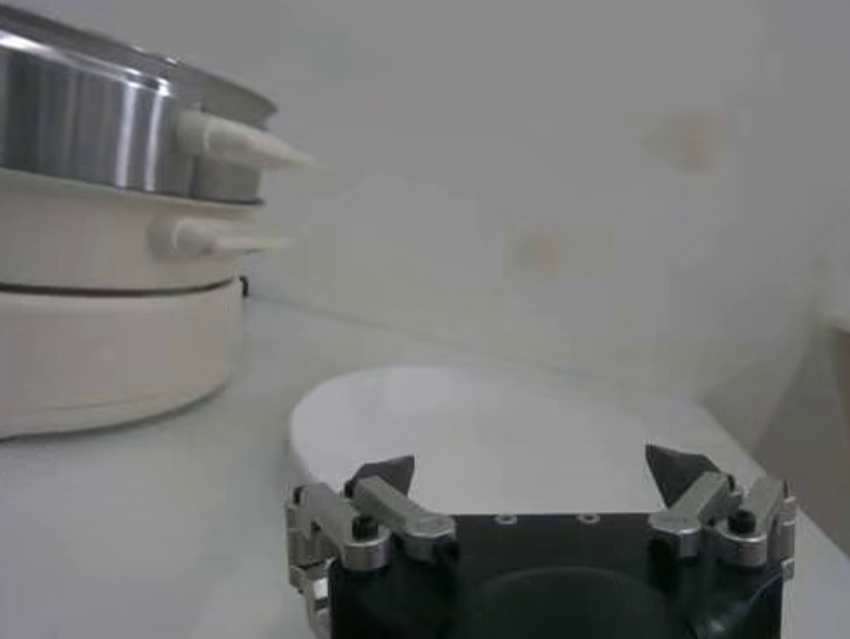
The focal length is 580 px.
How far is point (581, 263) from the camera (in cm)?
72.7
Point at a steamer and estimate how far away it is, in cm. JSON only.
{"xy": [89, 261], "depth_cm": 31.3}
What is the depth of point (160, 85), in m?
0.315
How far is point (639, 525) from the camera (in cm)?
16.1
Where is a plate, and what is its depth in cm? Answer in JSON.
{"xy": [470, 417], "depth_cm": 50.2}
